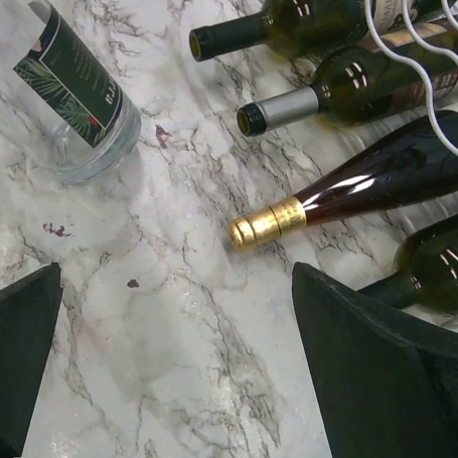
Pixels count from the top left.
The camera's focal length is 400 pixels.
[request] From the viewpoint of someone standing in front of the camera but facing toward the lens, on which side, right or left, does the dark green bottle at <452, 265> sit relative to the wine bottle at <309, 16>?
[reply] left
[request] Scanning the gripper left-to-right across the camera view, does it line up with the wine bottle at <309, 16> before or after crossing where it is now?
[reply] after
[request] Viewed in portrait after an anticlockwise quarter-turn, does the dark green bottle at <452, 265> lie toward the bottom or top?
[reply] top
